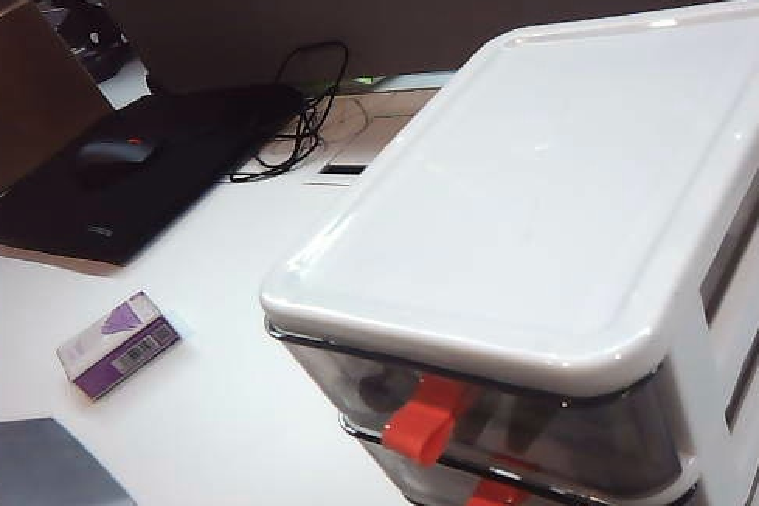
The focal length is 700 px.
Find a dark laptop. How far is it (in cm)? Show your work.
Pixel: (118, 179)
Edges: (32, 251), (258, 84)
Size in pixels = √((258 − 32)² + (251 − 84)²) = 281 px
True size ≈ 30.6 cm
Distance from the camera = focal length × true size / size in pixels = 700 × 30.6 / 281 = 76.2 cm
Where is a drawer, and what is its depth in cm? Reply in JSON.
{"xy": [598, 272], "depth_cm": 17.1}
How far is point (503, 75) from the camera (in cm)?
27.5
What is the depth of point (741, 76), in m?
0.210
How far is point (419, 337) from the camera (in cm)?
17.9
